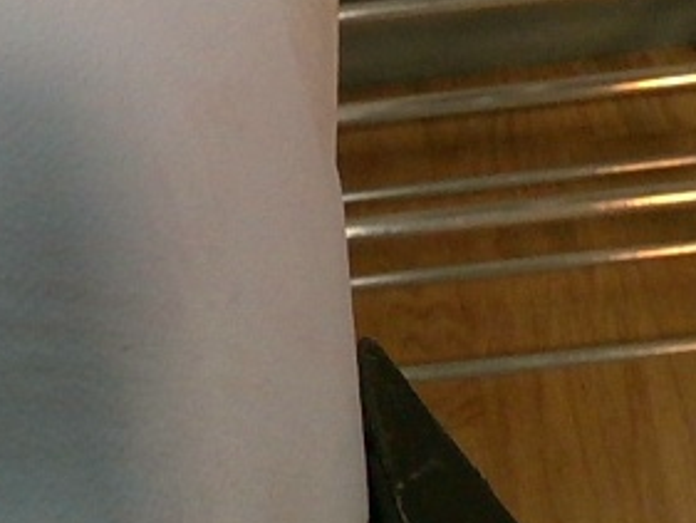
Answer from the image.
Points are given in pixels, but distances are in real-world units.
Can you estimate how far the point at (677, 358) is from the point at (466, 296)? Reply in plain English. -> I get 117 mm.
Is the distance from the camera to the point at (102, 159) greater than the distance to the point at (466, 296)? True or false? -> False
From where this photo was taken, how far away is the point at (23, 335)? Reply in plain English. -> About 62 mm.
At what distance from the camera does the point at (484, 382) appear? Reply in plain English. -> About 563 mm from the camera.
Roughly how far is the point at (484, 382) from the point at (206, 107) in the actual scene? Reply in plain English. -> Estimated: 506 mm.
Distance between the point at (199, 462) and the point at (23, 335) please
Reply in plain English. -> Estimated: 15 mm.
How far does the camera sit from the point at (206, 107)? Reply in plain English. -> Maybe 70 mm.
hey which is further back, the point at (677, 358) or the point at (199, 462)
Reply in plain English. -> That would be the point at (677, 358).
